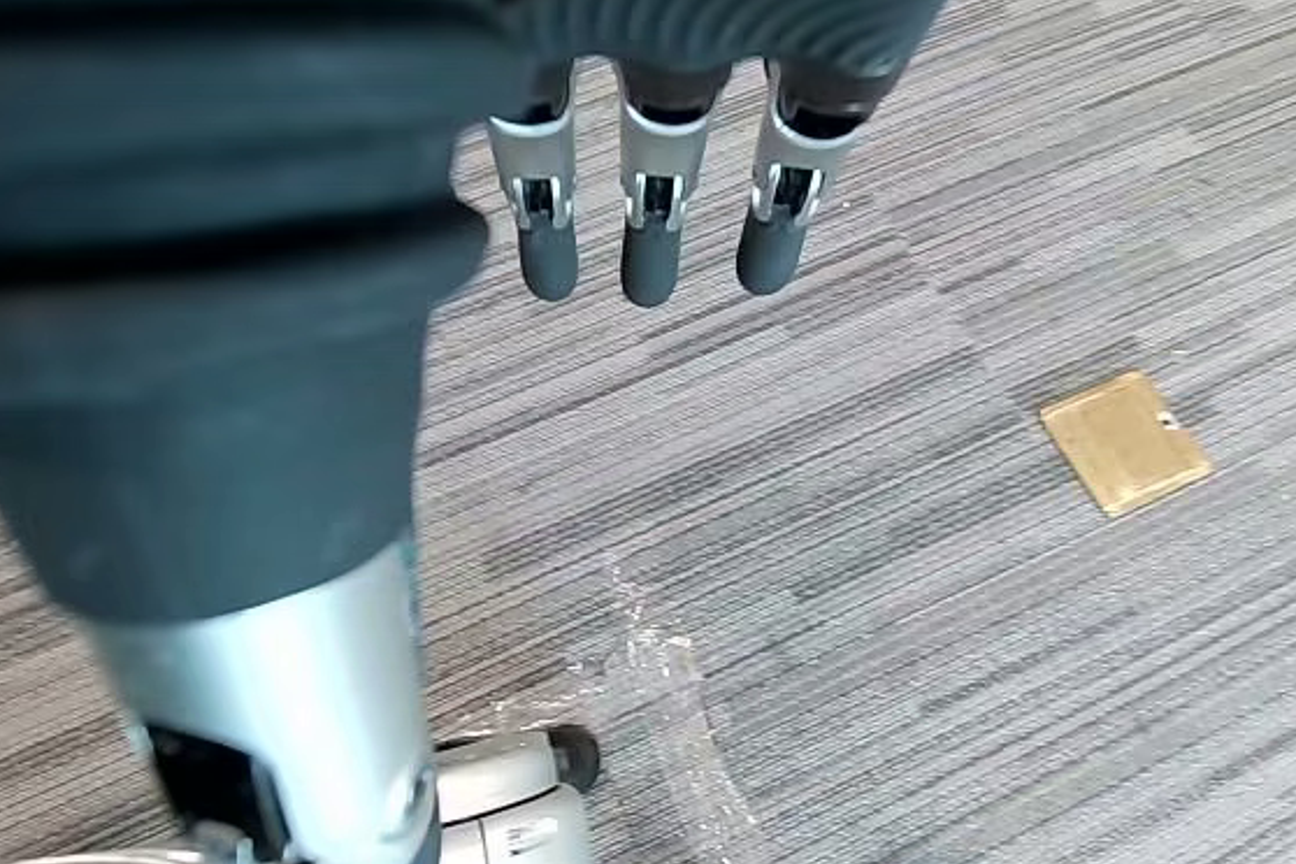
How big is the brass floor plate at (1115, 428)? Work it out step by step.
Actual size: about 12.5 cm
Opposite edges: (1089, 390), (1161, 495)
Size in the image = sqrt((1161 - 1089)^2 + (495 - 390)^2) = 127 px
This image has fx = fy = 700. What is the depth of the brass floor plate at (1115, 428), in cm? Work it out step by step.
Depth = focal length * actual size / size in the image = 700 * 12.5 / 127 = 68.9 cm
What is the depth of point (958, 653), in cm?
66.4
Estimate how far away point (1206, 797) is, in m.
0.609
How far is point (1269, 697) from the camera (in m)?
0.633
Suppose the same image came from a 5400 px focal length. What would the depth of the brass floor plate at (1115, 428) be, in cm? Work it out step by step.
Depth = focal length * actual size / size in the image = 5400 * 12.5 / 127 = 531.5 cm
